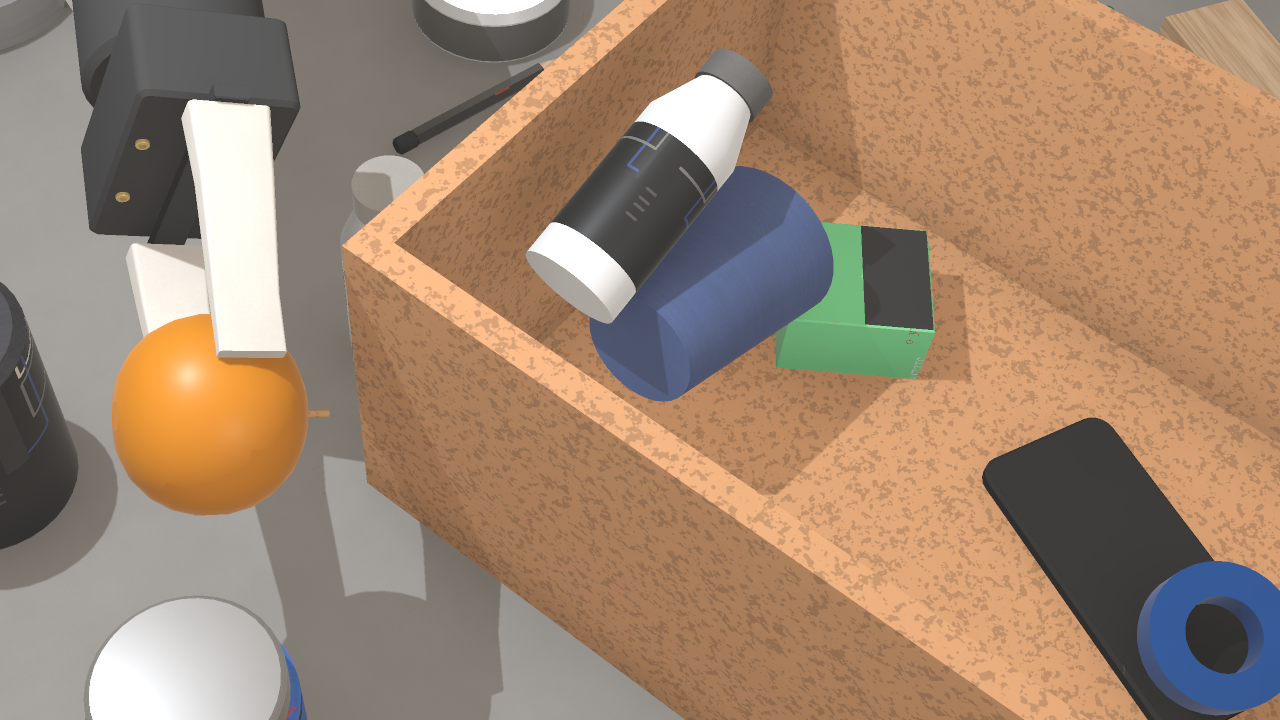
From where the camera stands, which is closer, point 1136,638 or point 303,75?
point 1136,638

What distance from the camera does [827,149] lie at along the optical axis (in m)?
0.84

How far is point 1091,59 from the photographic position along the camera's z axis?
0.69 meters

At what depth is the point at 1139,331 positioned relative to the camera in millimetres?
783

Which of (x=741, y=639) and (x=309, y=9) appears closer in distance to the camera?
(x=741, y=639)

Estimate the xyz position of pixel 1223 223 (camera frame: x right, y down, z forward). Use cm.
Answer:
(25.2, -5.9, 70.8)

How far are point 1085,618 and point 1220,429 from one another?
13.4 centimetres

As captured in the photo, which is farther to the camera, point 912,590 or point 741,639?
point 912,590

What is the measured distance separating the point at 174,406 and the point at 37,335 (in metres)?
0.27

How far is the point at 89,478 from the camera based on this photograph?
0.71m

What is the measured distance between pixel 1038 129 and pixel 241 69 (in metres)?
0.36

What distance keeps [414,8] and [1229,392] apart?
1.500 feet

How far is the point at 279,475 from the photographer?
0.54 metres

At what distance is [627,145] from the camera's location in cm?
64.6

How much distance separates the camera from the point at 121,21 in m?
0.58

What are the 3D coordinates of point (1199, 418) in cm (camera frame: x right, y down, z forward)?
(26.5, 2.8, 77.8)

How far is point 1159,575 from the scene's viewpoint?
0.72 metres
